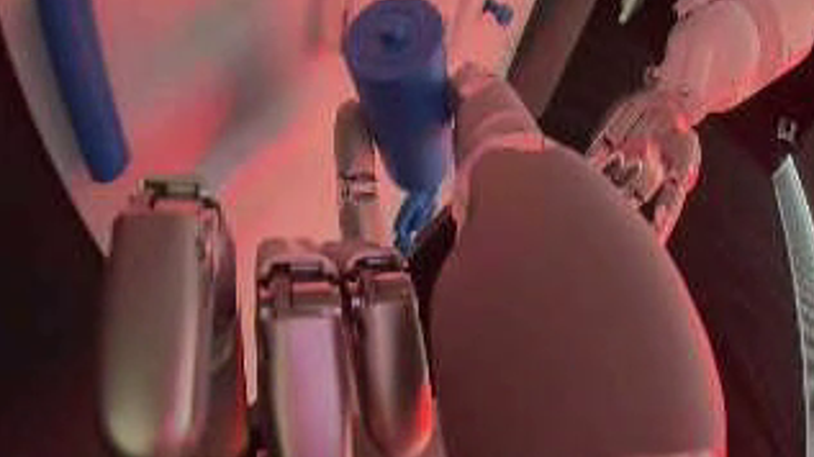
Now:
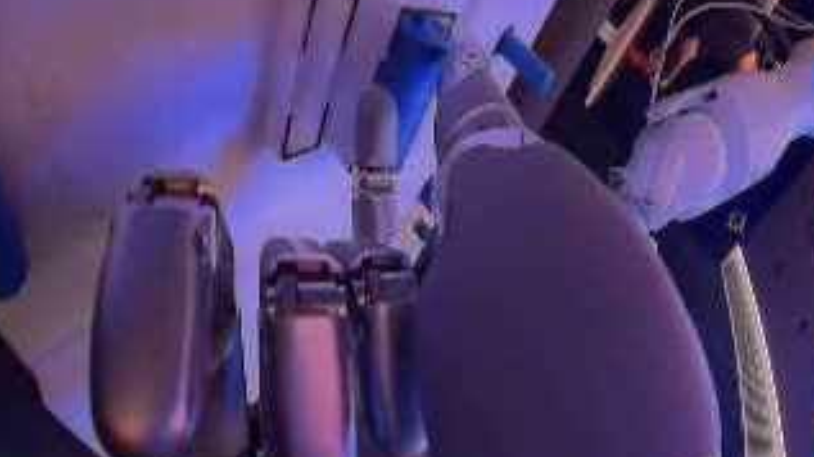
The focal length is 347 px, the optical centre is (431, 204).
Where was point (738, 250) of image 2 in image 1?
[789, 160]
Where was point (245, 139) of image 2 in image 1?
[306, 35]
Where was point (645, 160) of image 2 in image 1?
[678, 54]
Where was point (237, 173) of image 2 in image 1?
[300, 70]
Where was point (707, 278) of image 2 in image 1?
[760, 192]
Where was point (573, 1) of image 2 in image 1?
out of view
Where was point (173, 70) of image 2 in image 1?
out of view
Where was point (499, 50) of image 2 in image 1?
out of view
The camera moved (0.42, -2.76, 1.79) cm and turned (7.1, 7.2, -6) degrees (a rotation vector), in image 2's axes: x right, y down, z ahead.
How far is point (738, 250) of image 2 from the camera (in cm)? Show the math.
Match in image 1: (789, 160)
Lens distortion: too large to triangulate
Estimated depth ≈ 241.7 cm
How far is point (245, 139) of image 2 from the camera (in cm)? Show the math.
Match in image 1: (306, 35)
Lens distortion: too large to triangulate
Estimated depth ≈ 11.8 cm
